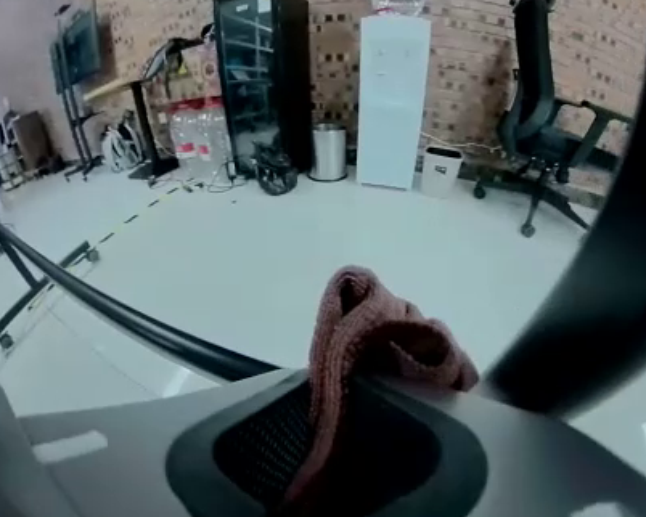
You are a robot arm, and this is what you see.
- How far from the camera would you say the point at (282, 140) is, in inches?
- Around 43.5 in.
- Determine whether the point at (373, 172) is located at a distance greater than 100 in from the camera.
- no
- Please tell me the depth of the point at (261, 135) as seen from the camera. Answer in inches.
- Roughly 44.8 in.
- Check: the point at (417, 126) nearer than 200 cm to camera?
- yes
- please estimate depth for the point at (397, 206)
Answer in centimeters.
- Estimated at 99.4 cm.
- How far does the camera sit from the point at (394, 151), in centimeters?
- 100.1 cm.
